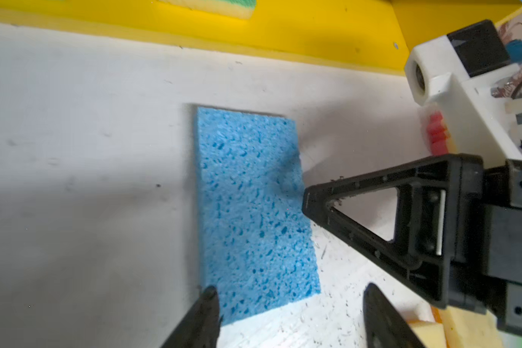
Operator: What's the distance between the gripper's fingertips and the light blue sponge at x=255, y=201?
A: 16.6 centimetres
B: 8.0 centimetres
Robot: B
